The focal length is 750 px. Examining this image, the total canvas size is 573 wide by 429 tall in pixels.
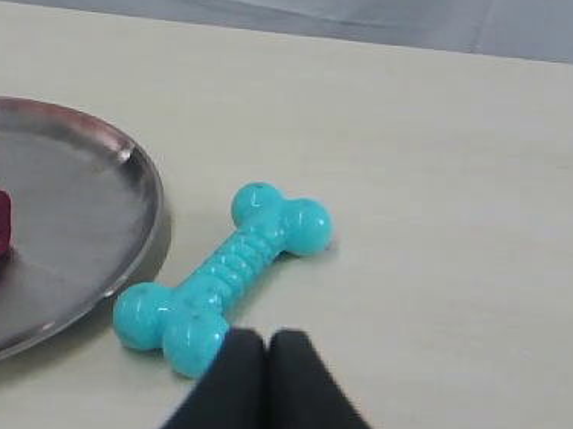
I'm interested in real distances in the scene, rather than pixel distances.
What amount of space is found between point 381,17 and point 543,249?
64.8cm

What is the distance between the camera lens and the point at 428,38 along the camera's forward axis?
3.395ft

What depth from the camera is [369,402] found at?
1.122 feet

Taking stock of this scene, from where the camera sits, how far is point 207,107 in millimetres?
552

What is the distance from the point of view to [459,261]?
428mm

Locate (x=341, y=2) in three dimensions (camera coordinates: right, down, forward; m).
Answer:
(0.074, -0.287, 1.016)

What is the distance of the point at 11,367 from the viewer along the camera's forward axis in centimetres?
34.2

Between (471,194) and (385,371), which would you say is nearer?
(385,371)

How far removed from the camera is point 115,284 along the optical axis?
376 millimetres

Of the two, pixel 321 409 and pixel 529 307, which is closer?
pixel 321 409

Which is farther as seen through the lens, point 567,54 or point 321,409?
point 567,54

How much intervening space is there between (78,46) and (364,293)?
0.360 metres

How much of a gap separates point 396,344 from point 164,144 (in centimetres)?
22.1

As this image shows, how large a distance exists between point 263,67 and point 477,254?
0.261 m

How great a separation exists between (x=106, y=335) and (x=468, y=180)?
0.258 metres

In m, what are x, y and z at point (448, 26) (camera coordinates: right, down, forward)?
(0.217, -0.253, 1.021)

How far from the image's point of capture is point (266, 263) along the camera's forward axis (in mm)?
392

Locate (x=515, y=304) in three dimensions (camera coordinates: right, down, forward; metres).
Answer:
(0.119, 0.047, 0.403)

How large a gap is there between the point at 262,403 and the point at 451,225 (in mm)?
374

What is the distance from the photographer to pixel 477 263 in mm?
428

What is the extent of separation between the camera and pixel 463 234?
449 millimetres

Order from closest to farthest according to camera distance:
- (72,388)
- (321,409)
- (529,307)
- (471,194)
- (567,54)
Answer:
(321,409)
(72,388)
(529,307)
(471,194)
(567,54)

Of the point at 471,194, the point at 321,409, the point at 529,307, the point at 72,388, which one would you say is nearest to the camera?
the point at 321,409
